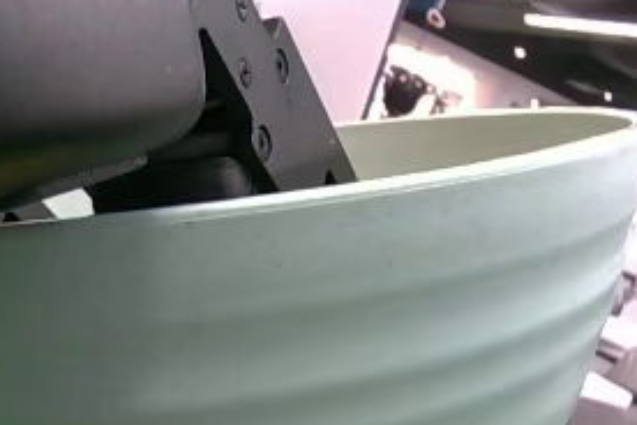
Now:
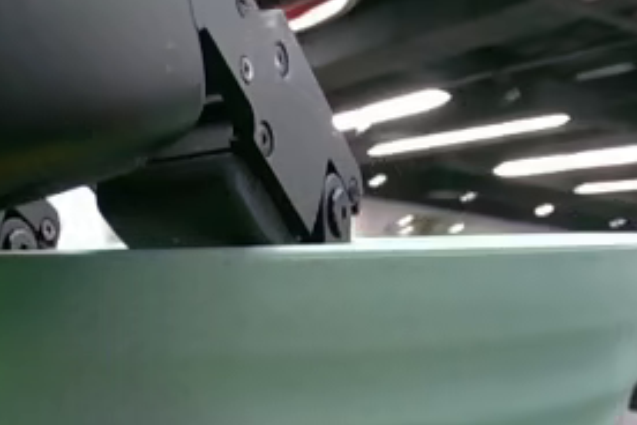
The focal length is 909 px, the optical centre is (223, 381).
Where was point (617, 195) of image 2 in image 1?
out of view
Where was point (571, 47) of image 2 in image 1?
out of view
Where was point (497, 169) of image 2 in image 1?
out of view
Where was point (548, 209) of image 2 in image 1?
out of view
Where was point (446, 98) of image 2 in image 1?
out of view
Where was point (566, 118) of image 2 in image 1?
out of view
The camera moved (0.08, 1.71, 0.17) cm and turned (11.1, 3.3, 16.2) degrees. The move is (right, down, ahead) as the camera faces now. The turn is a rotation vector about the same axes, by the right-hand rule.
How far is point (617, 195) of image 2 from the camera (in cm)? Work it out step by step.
Match in image 1: out of view, so can't triangulate
Depth ≈ 572.8 cm
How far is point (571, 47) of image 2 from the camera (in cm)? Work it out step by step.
Match in image 1: out of view, so can't triangulate
Depth ≈ 523.8 cm
